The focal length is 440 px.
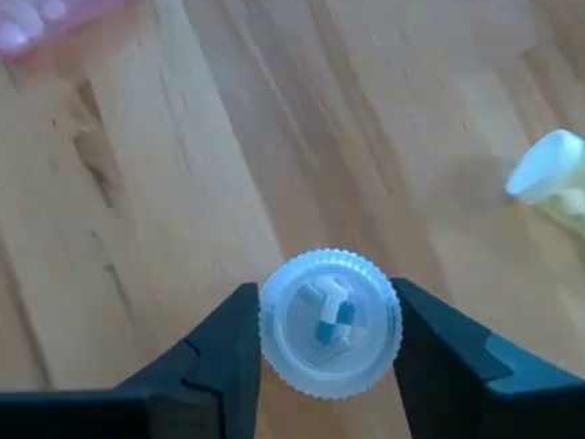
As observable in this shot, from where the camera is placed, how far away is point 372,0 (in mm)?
179

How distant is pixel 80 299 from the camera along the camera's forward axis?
0.499 ft

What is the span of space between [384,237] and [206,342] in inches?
4.01

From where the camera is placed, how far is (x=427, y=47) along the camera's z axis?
0.18 meters

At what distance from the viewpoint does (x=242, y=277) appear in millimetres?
156

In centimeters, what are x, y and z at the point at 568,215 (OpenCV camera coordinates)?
(10.0, -0.1, 16.1)

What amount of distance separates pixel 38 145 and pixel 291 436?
0.14 meters

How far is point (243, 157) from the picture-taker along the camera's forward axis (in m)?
0.16

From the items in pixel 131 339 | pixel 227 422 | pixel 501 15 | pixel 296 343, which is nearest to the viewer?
pixel 227 422

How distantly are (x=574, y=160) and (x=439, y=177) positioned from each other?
43mm

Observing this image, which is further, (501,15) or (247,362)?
(501,15)

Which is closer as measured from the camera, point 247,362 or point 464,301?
point 247,362

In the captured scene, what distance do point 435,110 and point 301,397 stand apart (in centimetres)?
11.8

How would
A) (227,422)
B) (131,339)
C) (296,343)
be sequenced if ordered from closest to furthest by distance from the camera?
1. (227,422)
2. (296,343)
3. (131,339)

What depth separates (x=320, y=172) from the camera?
6.48 inches

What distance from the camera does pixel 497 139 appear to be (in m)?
0.17

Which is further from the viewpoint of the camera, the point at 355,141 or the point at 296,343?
the point at 355,141

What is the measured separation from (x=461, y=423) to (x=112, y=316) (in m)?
0.12

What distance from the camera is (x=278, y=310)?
0.09 m

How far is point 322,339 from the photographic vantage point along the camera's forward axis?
9.0 centimetres

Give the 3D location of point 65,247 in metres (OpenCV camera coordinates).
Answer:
(-0.082, 0.010, 0.155)

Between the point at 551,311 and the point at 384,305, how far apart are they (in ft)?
0.33

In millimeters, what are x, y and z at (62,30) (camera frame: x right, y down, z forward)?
(-91, -75, 171)
